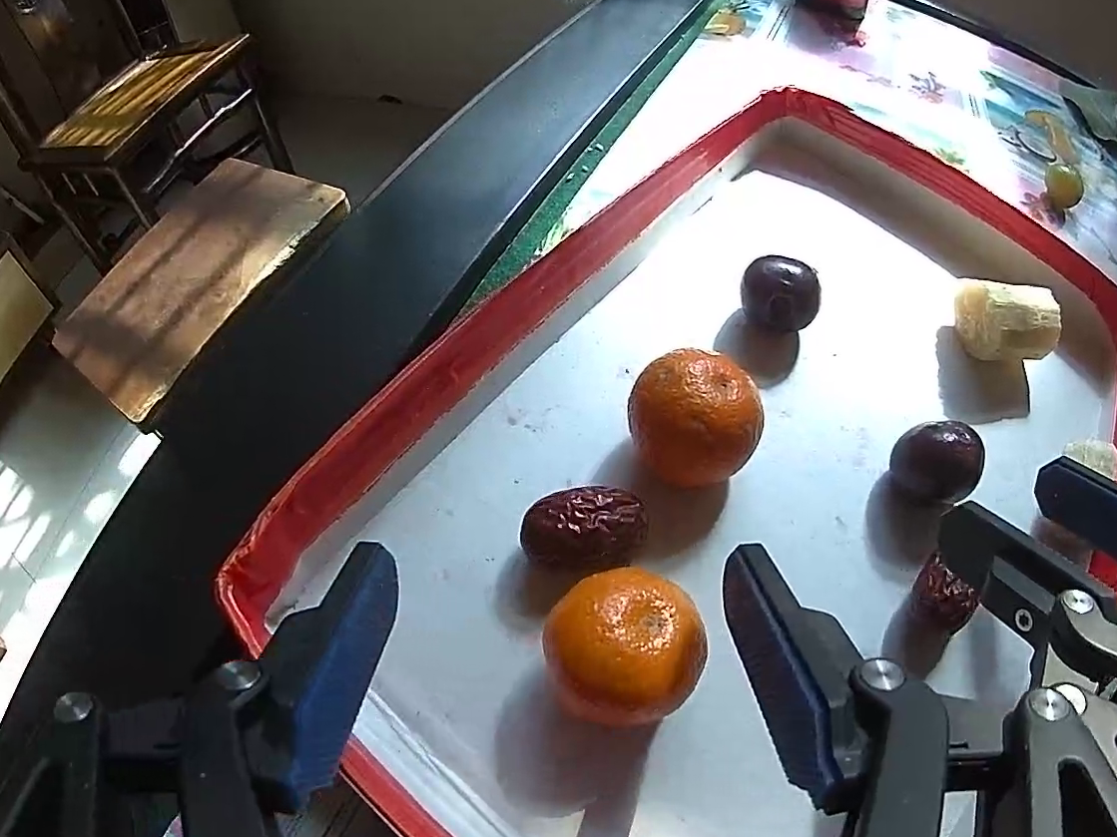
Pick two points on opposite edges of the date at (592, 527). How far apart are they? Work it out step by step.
Real size ≈ 3.1 cm
Endpoints: (521, 545), (645, 514)
Size in pixels = sqrt((645 - 521)^2 + (545 - 514)^2) = 128 px
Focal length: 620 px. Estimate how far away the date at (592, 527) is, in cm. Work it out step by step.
Distance from the camera = focal length * real size / size in pixels = 620 * 3.1 / 128 = 15.0 cm
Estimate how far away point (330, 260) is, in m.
0.218
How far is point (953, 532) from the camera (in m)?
0.125
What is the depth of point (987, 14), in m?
0.759
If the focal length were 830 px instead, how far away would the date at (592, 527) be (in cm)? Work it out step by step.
Distance from the camera = focal length * real size / size in pixels = 830 * 3.1 / 128 = 20.1 cm
